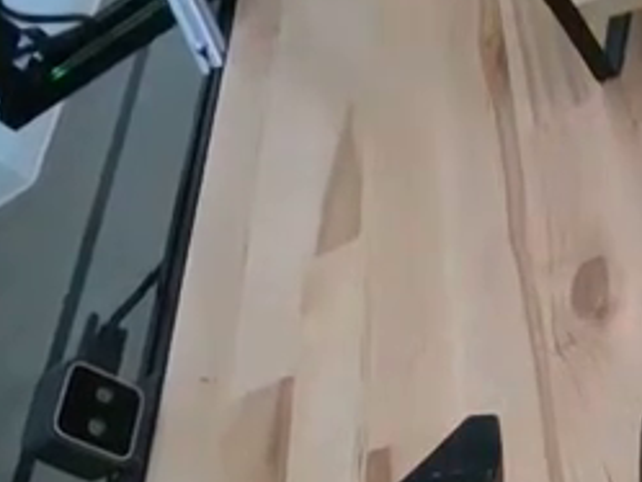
> What's the distance from my viewpoint to the spot at (78, 261), in centimeters? Digits only.
270.5
> What's the distance from my viewpoint to the spot at (16, 94), in centimeters? Digits only.
87.0
> What's the distance from my viewpoint to the spot at (287, 238), in centimeters? Digits only.
48.4
> What's the distance from my viewpoint to the spot at (547, 266), in centimeters? Digits only.
34.5
